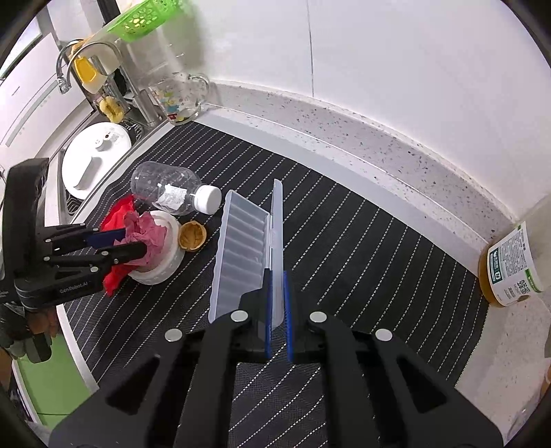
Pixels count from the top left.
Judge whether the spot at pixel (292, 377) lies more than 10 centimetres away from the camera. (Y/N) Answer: Y.
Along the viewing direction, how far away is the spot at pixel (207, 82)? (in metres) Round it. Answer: 0.32
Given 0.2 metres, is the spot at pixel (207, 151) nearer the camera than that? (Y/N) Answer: N.
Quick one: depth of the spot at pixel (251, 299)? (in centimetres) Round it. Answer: 9
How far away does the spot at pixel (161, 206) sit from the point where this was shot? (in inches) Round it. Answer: 9
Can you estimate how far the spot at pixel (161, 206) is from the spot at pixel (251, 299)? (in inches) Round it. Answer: 8
